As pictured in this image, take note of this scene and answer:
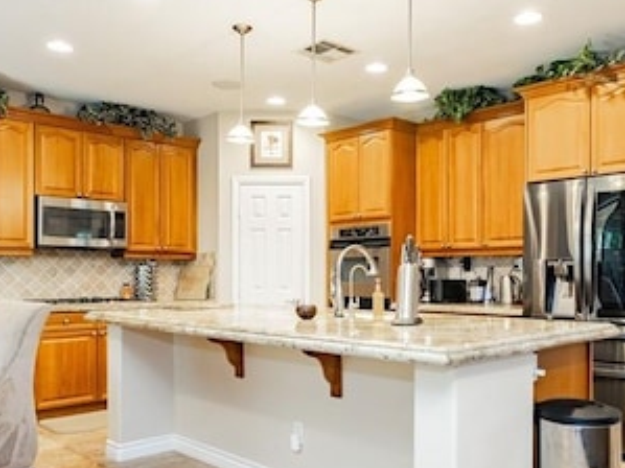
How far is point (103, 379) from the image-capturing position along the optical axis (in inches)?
213

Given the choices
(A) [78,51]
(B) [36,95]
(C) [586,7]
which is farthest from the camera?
(B) [36,95]

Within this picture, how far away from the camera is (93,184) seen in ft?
18.7

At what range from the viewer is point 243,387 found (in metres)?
3.56

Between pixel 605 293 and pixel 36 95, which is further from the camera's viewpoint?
pixel 36 95

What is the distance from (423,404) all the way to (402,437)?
0.62 meters

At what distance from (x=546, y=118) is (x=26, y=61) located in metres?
3.67

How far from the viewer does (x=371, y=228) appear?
574cm

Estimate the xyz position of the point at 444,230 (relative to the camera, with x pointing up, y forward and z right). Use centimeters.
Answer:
(2, 553, 115)

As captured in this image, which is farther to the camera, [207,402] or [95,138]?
[95,138]

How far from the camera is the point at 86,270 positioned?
6.00 m

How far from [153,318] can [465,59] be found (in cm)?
282

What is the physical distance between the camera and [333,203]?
20.0 feet

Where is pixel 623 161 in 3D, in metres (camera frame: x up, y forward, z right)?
(0.44, 3.98, 1.95)

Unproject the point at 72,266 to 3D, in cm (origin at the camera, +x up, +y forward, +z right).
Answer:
(-31, 591, -216)

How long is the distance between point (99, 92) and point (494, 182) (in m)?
3.38

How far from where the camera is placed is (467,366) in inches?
82.6

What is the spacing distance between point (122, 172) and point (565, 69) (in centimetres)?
378

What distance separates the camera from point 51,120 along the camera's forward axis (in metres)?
5.50

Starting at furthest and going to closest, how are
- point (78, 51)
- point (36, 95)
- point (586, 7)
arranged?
point (36, 95) > point (78, 51) > point (586, 7)

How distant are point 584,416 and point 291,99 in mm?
4148

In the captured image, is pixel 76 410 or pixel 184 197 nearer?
pixel 76 410

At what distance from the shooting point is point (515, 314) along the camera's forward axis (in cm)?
472
